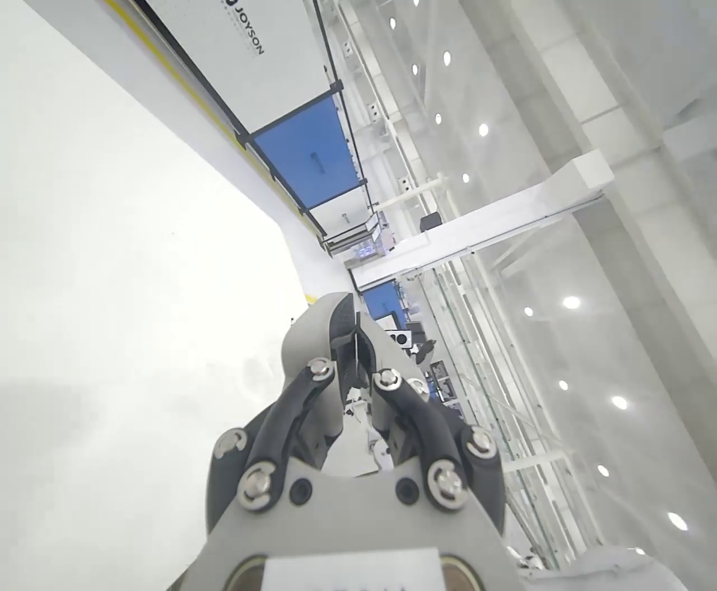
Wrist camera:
Say how far the point at (214, 103) is from the point at (479, 300). (in m)
5.2
I want to know how far the point at (529, 246) is from the point at (327, 285). (in m)
3.5
distance camera the point at (327, 285)
(in m)
3.2
